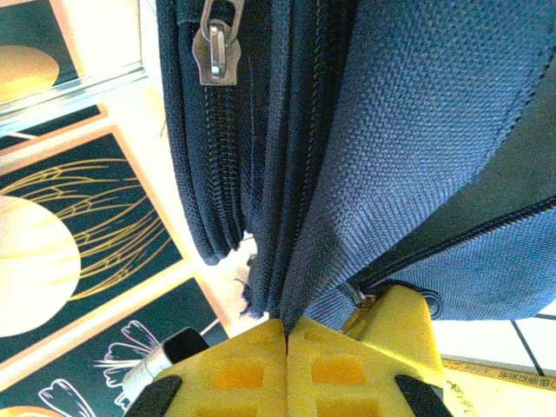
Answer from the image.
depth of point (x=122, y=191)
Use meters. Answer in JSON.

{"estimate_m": 0.712}

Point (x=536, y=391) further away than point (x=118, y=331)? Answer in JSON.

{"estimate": false}

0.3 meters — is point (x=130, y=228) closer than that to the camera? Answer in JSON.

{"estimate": false}

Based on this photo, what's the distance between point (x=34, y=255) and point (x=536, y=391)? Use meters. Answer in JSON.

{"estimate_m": 0.763}

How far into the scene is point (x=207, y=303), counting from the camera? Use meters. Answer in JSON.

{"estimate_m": 0.737}

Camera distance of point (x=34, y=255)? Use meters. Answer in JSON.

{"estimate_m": 0.647}

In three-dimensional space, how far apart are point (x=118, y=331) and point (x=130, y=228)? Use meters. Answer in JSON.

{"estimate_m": 0.205}

